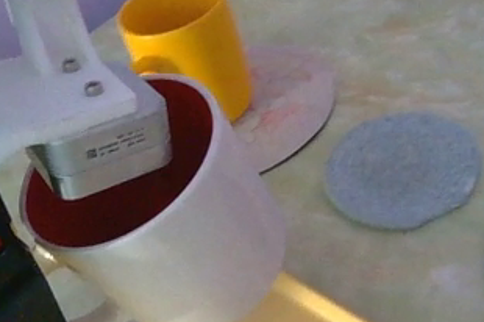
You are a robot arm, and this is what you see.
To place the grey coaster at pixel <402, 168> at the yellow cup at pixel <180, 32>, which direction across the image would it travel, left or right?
Left
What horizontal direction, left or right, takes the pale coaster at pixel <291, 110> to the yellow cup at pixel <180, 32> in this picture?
Left
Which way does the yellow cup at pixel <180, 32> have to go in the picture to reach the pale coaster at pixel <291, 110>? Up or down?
Down
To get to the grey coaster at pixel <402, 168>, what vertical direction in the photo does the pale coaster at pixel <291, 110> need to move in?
Down
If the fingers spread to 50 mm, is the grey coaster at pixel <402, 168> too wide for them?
Yes
